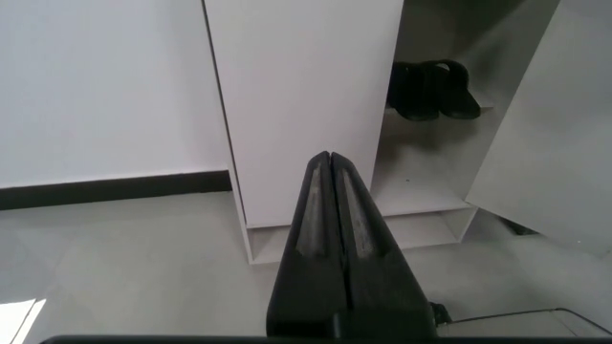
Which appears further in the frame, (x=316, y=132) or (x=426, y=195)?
(x=426, y=195)

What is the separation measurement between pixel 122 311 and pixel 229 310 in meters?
0.188

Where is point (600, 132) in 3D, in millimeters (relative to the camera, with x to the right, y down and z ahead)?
(383, -57, 403)

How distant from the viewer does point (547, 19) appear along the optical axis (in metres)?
0.379

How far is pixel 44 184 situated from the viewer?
2.324ft

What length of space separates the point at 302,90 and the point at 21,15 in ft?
1.560

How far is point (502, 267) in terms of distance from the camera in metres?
0.619

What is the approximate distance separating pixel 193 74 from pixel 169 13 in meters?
0.107

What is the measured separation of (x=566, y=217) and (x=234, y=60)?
21.40 inches

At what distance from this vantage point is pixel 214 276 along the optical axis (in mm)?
603

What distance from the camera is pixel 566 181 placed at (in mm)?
457

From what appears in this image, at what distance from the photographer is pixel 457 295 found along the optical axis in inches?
22.63

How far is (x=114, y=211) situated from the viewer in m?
0.714

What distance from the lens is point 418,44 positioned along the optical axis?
62.5 centimetres

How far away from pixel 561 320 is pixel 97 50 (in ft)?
3.078

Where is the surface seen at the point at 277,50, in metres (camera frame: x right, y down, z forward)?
(-0.031, -0.141, 0.348)

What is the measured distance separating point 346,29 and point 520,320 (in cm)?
57.0

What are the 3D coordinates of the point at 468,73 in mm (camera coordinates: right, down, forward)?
(291, -186, 557)

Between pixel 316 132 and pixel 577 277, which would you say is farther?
pixel 577 277

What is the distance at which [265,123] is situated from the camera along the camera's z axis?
16.14 inches
